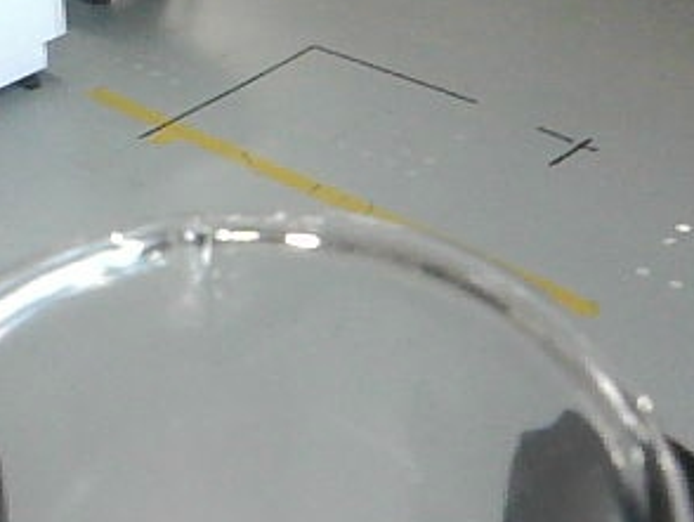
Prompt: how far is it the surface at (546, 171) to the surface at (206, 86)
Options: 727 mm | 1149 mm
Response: 727 mm

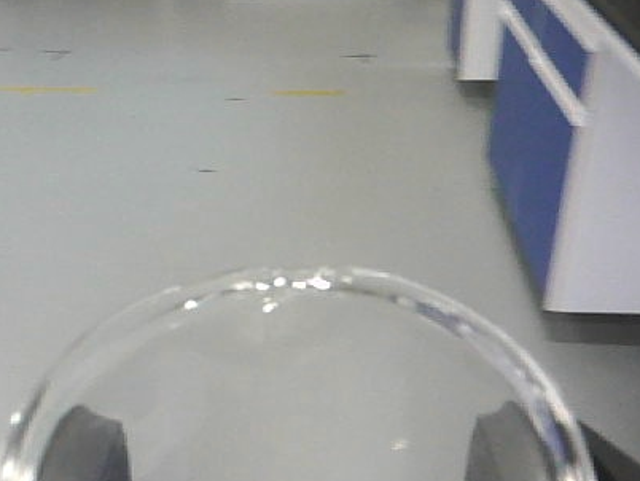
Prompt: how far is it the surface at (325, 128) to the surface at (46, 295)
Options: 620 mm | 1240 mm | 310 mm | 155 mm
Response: 1240 mm

